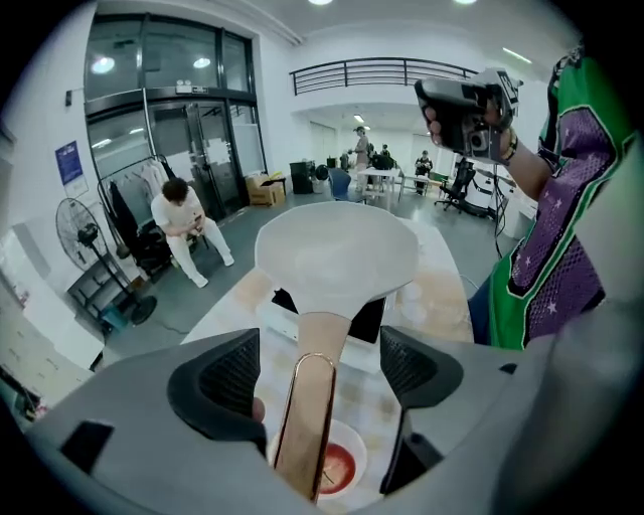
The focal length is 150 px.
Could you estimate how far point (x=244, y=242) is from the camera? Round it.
Estimated at 223 centimeters.

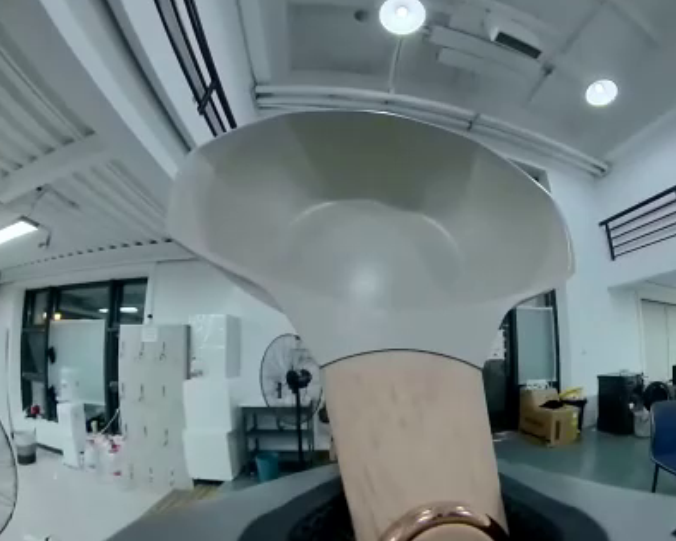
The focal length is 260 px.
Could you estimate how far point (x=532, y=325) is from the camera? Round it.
Estimated at 346 centimeters.

